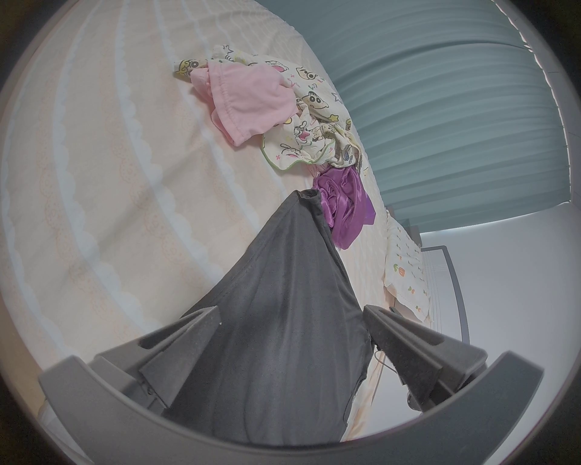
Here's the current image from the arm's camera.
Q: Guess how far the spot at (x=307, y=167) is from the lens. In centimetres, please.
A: 30.5 centimetres
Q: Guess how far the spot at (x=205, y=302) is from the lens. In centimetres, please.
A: 13.0 centimetres
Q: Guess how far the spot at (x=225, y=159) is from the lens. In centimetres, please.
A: 16.9 centimetres
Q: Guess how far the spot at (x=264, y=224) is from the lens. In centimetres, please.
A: 20.2 centimetres
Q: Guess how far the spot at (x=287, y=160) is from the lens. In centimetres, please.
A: 22.4 centimetres
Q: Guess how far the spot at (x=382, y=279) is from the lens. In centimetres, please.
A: 64.4 centimetres
